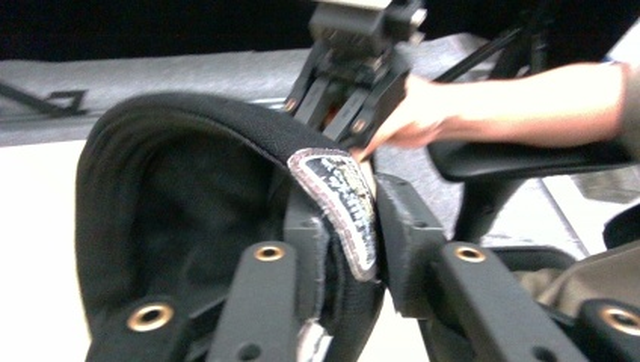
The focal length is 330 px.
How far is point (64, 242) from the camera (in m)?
0.315
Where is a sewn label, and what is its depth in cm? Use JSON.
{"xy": [325, 169], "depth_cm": 8.8}
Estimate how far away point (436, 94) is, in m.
0.285
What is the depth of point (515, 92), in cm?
32.3
